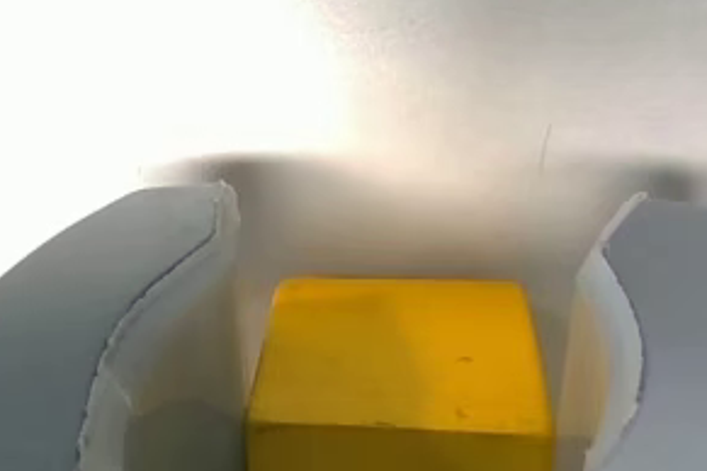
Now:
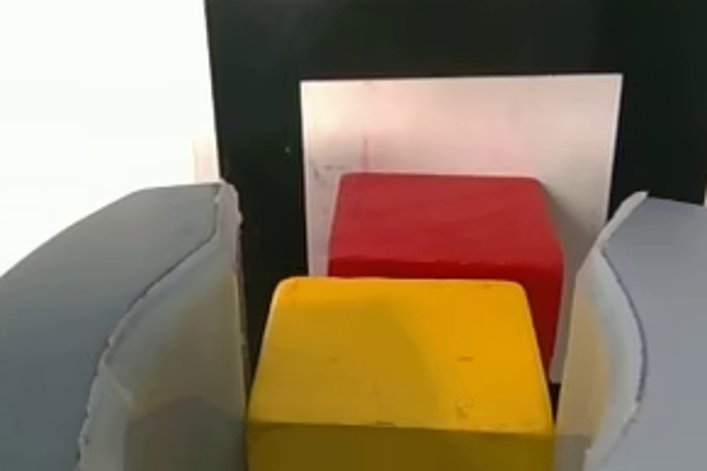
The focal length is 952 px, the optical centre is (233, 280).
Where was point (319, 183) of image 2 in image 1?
out of view
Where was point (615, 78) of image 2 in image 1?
out of view
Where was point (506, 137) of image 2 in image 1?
out of view
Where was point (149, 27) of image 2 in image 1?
out of view
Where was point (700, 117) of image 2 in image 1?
out of view
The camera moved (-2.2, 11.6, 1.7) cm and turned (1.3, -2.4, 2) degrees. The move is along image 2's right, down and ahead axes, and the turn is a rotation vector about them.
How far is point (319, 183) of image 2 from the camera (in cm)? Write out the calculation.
In image 1: out of view, so can't triangulate
Estimated depth ~ 19.9 cm
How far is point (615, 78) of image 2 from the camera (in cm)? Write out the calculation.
In image 1: out of view, so can't triangulate
Estimated depth ~ 17.9 cm
